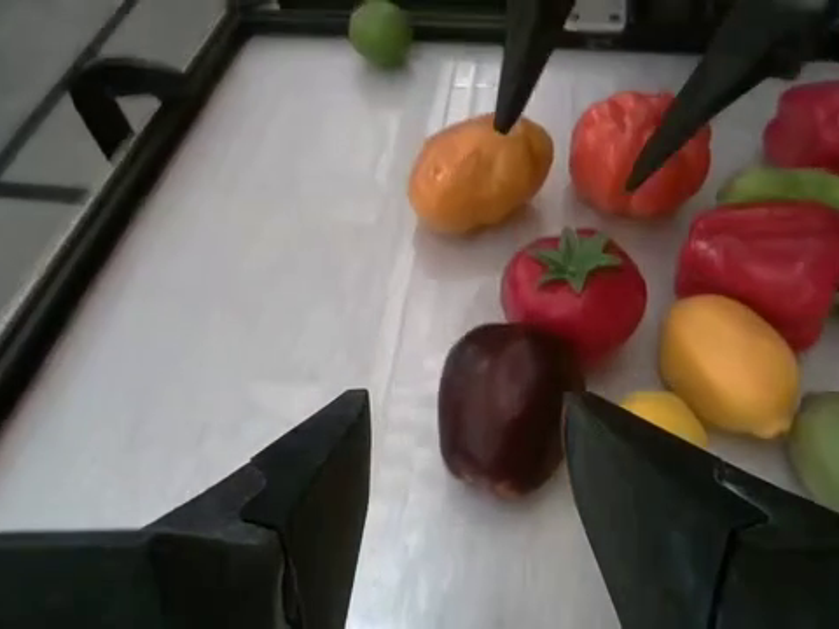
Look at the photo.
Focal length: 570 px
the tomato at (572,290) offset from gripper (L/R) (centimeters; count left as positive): -6
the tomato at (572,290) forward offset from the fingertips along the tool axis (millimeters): 150
